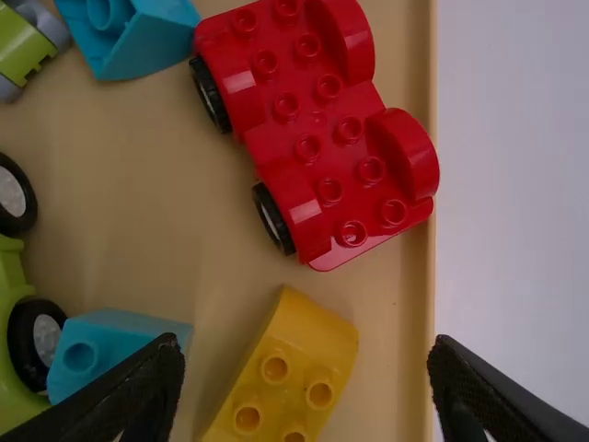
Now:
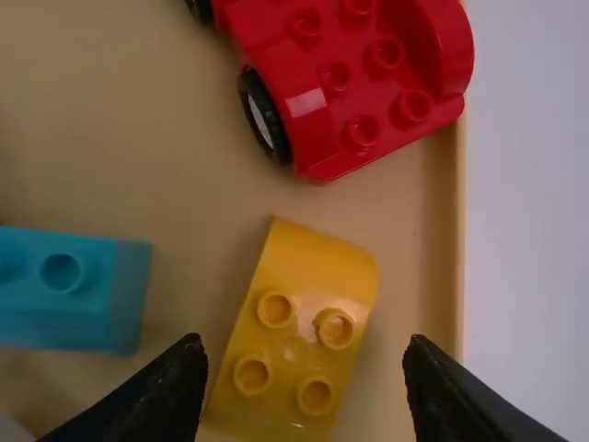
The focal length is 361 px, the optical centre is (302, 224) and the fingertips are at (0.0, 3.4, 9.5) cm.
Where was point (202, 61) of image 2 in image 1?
[220, 161]
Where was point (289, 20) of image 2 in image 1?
[294, 144]
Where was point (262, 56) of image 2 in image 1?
[271, 173]
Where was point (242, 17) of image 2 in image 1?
[256, 139]
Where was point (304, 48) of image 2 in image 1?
[305, 167]
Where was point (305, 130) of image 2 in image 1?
[304, 232]
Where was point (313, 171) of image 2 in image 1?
[311, 265]
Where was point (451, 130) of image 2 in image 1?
[423, 225]
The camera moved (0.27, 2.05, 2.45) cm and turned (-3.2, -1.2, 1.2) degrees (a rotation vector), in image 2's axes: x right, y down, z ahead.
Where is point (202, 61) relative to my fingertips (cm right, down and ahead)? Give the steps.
In image 1: (220, 161)
Lens distortion: small
With the camera's turn undone = (220, 161) rotated by (3.2, 1.2, -1.2) degrees = (226, 142)
Parallax in y = 142 - 61 = 81 px
Pixels from centre = 142 - 224 = -82 px
Depth = (focal length * move down - pixels from centre * move ahead) / parallax = (361 * 2.05 - (-82) * 2.45) / 81 = (740.05 - (-200.9)) / 81 = 940.95 / 81 = 11.6 cm
Right of the camera = (x - centre x) * depth / focal length = (202 - 302) * 11.6 / 361 = -3.2 cm
Down from the camera = (y - centre y) * depth / focal length = (61 - 224) * 11.6 / 361 = -5.2 cm
From the fingertips = (right, down, depth) - fingertips = (-3.2, -5.2, 11.6) - (0.0, 3.4, 9.5) = (-3.2, -8.6, 2.1) cm
Between the fingers? no
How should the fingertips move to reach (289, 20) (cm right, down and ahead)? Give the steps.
In image 1: (294, 144)
Lens distortion: small
With the camera's turn undone = (294, 144) rotated by (3.2, 1.2, -1.2) degrees = (300, 123)
Parallax in y = 123 - 20 = 103 px
Pixels from centre = 123 - 224 = -101 px
Depth = (focal length * move down - pixels from centre * move ahead) / parallax = (361 * 2.05 - (-101) * 2.45) / 103 = (740.05 - (-247.45)) / 103 = 987.5 / 103 = 9.6 cm
Right of the camera = (x - centre x) * depth / focal length = (289 - 302) * 9.6 / 361 = -0.3 cm
Down from the camera = (y - centre y) * depth / focal length = (20 - 224) * 9.6 / 361 = -5.4 cm
From the fingertips = (right, down, depth) - fingertips = (-0.3, -5.4, 9.6) - (0.0, 3.4, 9.5) = (-0.3, -8.8, 0.1) cm
Between the fingers? no
